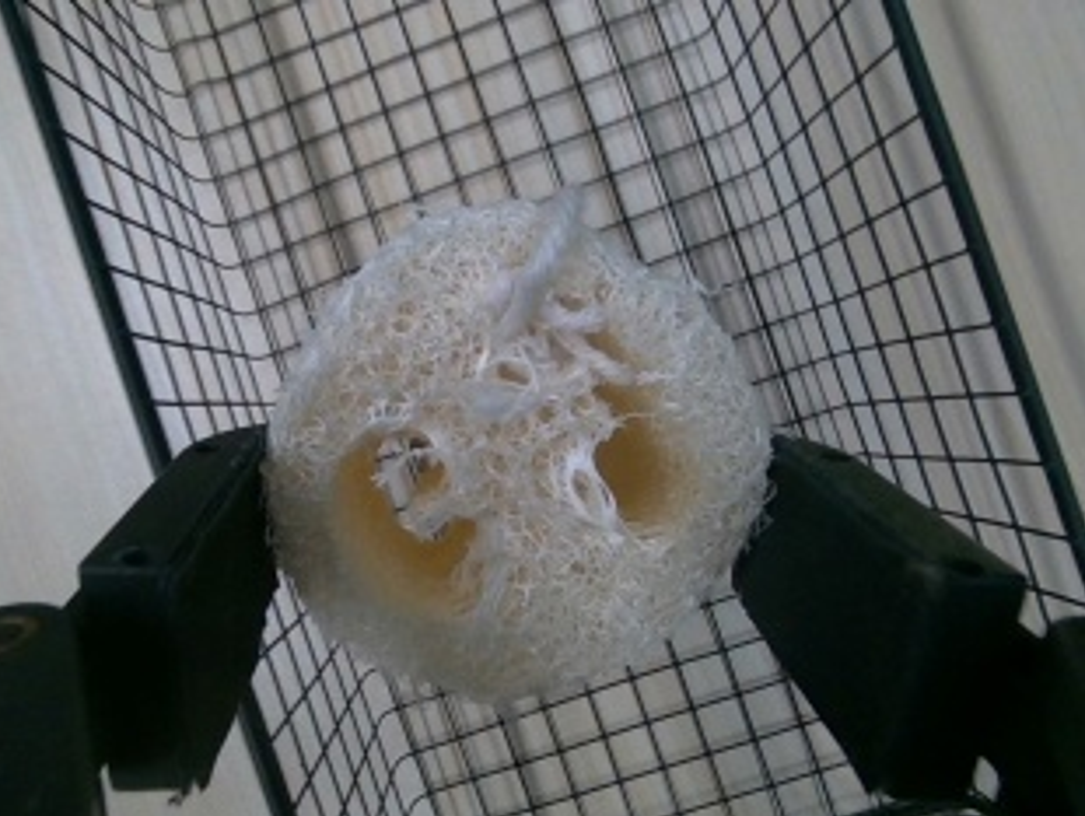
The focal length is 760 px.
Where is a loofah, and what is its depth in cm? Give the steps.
Pixel: (519, 464)
Edges: (362, 654), (647, 273)
Size in the image = √((647 − 362)² + (654 − 273)²) = 476 px
Real size ≈ 5.0 cm
Depth = focal length × real size / size in the image = 760 × 5.0 / 476 = 8.0 cm
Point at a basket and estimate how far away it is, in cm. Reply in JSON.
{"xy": [260, 127], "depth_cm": 21.4}
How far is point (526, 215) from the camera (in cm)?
7.5
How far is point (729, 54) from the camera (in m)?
0.203
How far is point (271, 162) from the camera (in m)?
0.214
